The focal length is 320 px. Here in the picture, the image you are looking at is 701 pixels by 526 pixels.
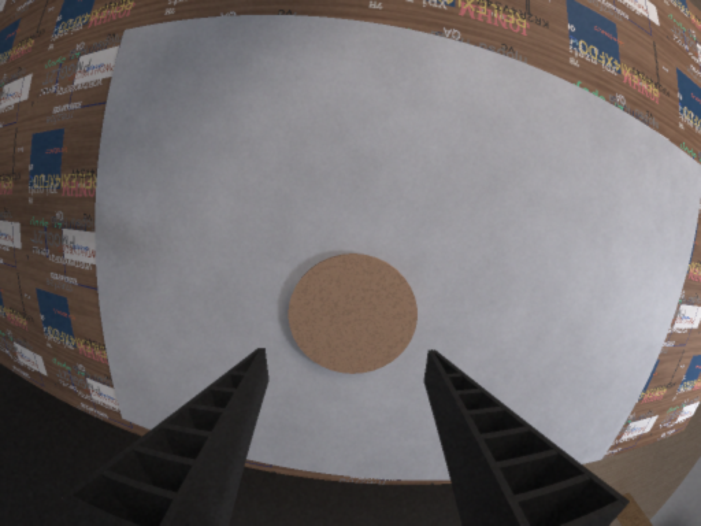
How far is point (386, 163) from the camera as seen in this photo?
0.636ft

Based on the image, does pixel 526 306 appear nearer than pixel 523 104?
No

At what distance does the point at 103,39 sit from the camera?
168 mm

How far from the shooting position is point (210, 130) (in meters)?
0.189

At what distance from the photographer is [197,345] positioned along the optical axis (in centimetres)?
22.6

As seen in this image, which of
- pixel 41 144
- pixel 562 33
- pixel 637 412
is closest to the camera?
pixel 562 33

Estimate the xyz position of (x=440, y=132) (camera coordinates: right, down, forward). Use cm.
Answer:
(5.7, -8.4, 18.8)

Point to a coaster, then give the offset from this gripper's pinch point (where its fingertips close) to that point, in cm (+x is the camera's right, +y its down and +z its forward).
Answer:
[352,314], offset (0.3, -1.2, 7.5)

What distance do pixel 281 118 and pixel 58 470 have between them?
81.8 centimetres

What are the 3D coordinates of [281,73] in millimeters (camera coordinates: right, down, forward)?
(-45, -123, 180)

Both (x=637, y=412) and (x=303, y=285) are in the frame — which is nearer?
(x=303, y=285)

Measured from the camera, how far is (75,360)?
23.9 centimetres

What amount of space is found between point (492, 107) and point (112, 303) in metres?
0.330

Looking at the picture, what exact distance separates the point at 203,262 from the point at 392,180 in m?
0.141

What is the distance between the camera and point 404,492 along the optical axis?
56.5 centimetres

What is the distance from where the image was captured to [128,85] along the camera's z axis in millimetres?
178

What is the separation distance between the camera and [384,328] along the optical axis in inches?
8.48

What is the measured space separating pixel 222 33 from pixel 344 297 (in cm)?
20.6
